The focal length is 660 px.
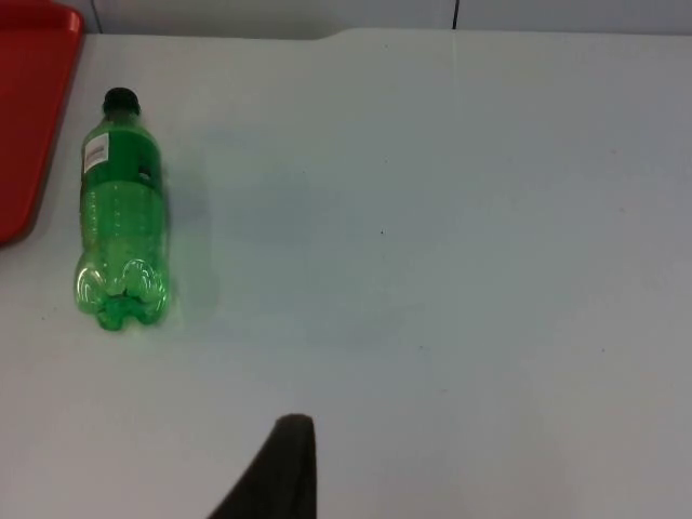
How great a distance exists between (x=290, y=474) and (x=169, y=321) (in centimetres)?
40.0

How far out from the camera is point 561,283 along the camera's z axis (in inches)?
19.61

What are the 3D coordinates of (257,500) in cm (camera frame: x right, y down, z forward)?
(-1.1, 2.8, 8.5)

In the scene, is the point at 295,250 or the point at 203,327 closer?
the point at 203,327

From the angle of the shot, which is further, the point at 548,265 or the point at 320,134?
the point at 320,134

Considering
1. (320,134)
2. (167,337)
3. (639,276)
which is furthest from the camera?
(320,134)

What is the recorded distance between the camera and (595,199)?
0.557 metres

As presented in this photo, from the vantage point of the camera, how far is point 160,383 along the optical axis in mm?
442

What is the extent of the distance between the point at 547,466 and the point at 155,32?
2.020ft

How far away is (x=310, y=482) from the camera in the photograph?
0.101 metres

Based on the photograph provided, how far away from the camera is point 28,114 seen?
62.3 centimetres

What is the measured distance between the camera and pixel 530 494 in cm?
39.5

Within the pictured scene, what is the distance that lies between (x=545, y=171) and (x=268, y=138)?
249 millimetres

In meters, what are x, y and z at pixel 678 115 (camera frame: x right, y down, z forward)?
(0.316, -0.155, 0.630)

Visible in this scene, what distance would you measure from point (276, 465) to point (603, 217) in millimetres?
506

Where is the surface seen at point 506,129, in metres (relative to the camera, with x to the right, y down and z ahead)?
(0.150, -0.139, 0.616)

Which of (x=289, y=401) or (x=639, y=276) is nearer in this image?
(x=289, y=401)

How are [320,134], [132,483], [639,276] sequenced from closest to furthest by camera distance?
[132,483], [639,276], [320,134]

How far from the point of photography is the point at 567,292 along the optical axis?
0.493m

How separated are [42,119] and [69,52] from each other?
102 millimetres

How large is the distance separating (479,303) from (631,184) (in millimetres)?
195

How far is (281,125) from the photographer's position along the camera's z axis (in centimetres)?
61.8

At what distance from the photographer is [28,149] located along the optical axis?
0.590 meters
